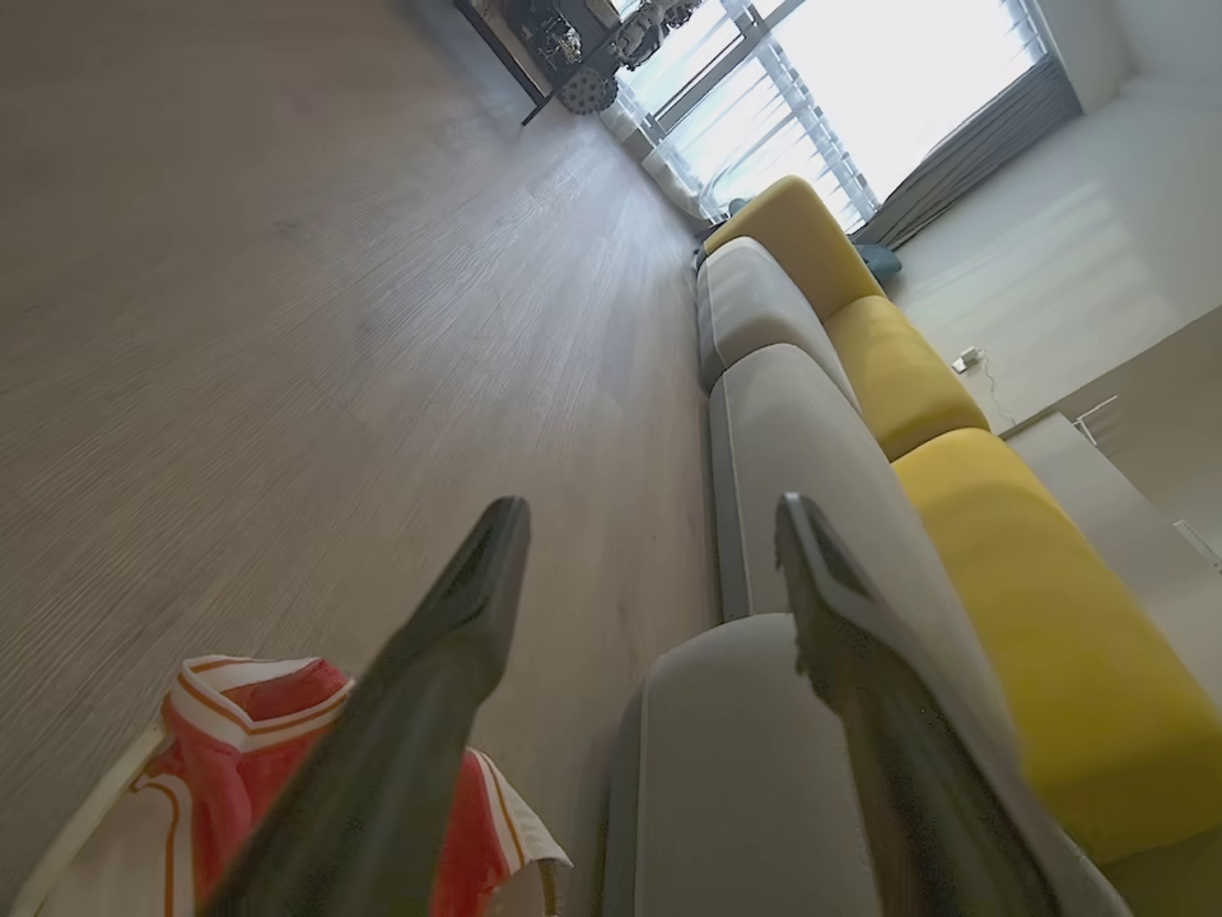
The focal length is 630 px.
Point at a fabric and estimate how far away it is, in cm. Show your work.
Location: (788, 220)
Edge pixels: (748, 204), (829, 316)
Size in the image = √((829 - 748)² + (316 - 204)²) = 138 px
True size ≈ 63.0 cm
Depth = focal length × true size / size in the image = 630 × 63.0 / 138 = 287.6 cm
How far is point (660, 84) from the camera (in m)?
3.369
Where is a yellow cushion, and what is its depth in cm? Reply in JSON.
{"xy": [1133, 762], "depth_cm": 103.5}
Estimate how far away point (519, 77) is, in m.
2.021
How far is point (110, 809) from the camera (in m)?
0.290
